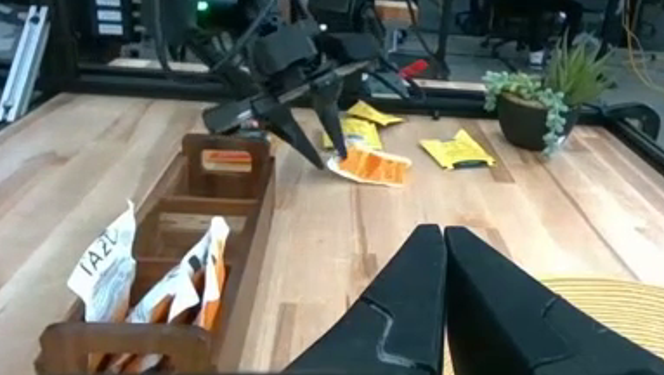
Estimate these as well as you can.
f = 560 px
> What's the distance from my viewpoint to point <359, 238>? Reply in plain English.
Point <359, 238> sits about 46 cm away.
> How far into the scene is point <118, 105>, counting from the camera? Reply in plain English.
The camera is 73 cm from point <118, 105>.
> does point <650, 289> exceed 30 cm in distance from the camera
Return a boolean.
True
